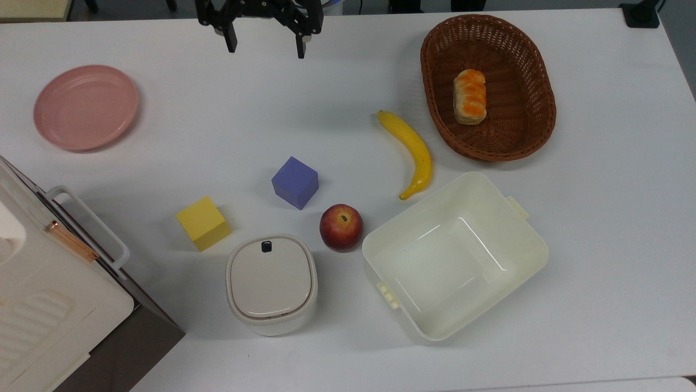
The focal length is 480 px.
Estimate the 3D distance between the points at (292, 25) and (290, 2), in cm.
2.7
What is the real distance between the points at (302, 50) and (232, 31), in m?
0.094
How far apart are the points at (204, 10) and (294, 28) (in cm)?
10.8
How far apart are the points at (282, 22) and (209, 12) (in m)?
0.097
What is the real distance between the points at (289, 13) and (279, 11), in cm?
1.7
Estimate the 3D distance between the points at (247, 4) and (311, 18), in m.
0.075
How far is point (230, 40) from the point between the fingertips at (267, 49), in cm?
4.8
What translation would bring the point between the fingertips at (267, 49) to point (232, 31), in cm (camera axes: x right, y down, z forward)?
-4.2, -1.9, -1.4
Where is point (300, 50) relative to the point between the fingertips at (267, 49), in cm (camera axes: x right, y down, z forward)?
4.6, 0.7, -2.2
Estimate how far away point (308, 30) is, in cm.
59.0
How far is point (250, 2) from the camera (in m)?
0.558
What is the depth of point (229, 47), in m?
0.624
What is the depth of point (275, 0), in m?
0.552
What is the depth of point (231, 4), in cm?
56.2
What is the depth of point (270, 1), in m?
0.552
